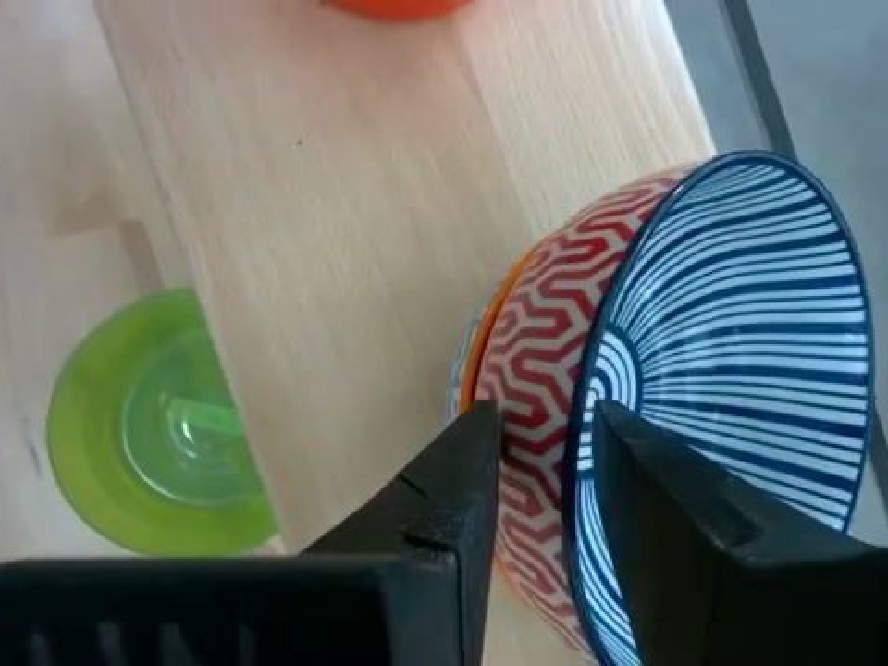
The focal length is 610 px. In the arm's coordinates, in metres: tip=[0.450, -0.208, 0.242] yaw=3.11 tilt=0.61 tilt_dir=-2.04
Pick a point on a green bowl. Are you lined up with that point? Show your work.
Green bowl: pixel (148, 450)
Where the gripper would land if it went straight down: (457, 440)
Offset right in the image ≈ -0.119 m
Offset up in the image ≈ -0.005 m
Image right, in the arm's axes = (cos(yaw), sin(yaw)) = (cos(3.11), sin(3.11)) = (-1.000, 0.032)
Image up, in the arm's axes = (-sin(yaw), cos(yaw)) = (-0.032, -1.000)
Move = offset right · image right + offset up · image up = -0.119 · (-1.000, 0.032) + (-0.005) · (-0.032, -1.000) = (0.119, 0.001) m
Goal = tip + move = (0.450, -0.208) + (0.119, 0.001) = (0.569, -0.207) m
Distance to move = √(0.119² + 0.001²) = 0.119 m
Lined up (within 0.02 m)? 0.119 ≥ 0.02, so no
